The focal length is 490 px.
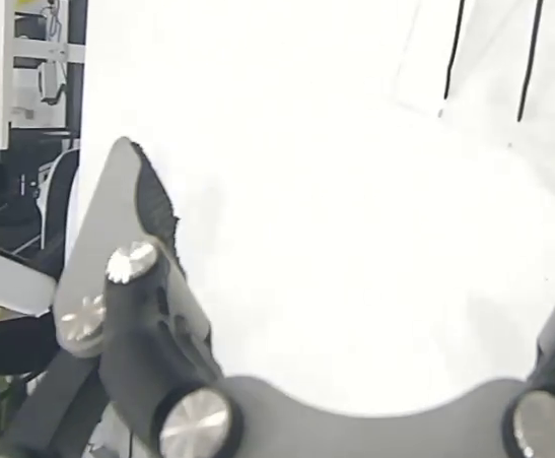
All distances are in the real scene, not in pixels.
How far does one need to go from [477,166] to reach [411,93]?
0.186 feet

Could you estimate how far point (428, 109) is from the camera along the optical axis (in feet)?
0.754

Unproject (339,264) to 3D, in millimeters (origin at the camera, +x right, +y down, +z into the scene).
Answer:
(45, 20, 308)

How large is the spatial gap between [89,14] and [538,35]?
2.015 feet

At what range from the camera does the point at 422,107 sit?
233 millimetres

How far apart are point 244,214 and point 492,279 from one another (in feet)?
0.713

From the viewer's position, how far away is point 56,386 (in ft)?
0.284

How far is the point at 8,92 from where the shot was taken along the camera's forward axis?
1.431 meters

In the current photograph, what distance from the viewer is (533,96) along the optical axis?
0.597ft

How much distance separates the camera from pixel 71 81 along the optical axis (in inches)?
103.42

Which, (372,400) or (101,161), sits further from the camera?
(101,161)

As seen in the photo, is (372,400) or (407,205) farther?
(372,400)

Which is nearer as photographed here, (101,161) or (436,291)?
(436,291)

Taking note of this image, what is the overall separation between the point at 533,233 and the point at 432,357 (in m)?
0.095

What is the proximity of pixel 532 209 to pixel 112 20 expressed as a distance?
0.551 m

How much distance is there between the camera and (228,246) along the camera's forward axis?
0.413 metres

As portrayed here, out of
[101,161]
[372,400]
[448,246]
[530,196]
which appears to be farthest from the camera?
[101,161]

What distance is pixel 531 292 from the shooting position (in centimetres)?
20.3

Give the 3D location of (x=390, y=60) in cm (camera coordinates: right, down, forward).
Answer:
(6.7, -9.8, 24.5)

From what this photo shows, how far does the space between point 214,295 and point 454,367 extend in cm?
24.0

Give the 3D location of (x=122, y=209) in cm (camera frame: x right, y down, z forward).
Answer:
(-2.7, -0.5, 9.5)

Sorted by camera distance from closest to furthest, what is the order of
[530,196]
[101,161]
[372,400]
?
[530,196]
[372,400]
[101,161]

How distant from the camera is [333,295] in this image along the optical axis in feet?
1.038
